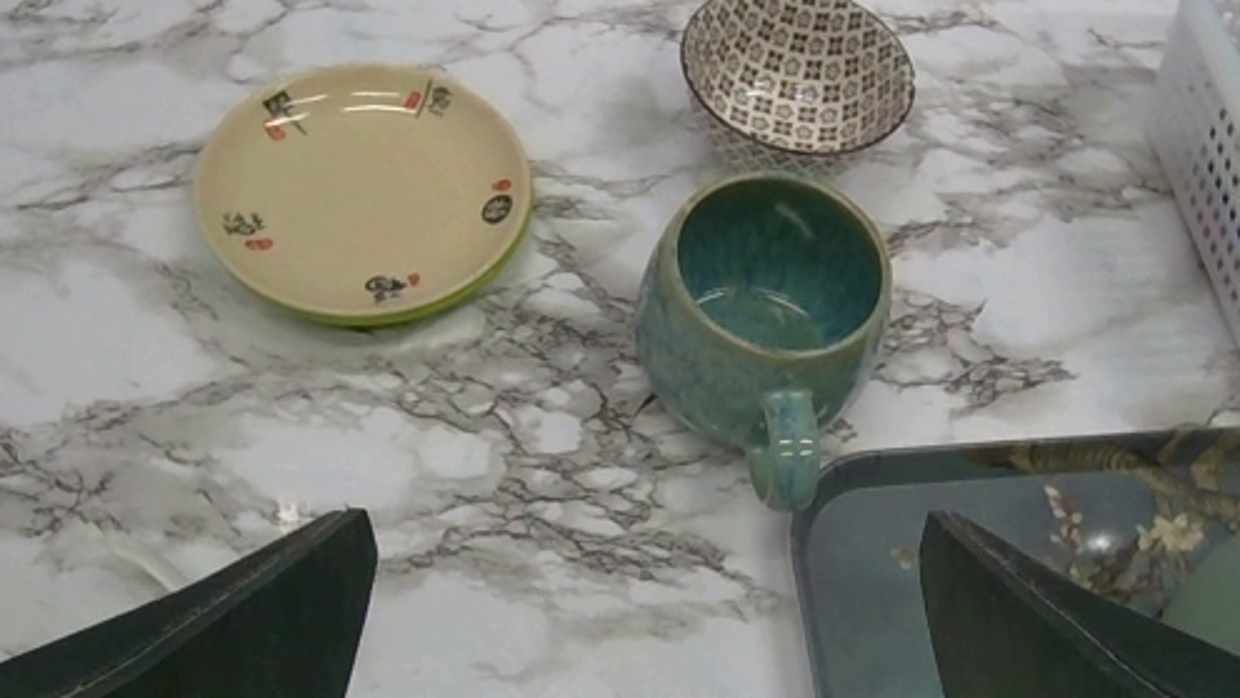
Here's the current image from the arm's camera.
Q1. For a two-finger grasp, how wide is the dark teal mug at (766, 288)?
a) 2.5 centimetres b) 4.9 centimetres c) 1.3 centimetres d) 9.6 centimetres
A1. d)

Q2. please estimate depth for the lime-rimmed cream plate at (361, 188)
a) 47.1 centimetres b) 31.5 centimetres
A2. a)

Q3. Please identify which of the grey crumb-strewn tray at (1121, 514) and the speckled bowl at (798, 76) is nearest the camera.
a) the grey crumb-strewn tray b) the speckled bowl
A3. a)

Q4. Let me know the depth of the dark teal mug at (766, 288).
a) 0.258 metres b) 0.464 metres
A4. b)

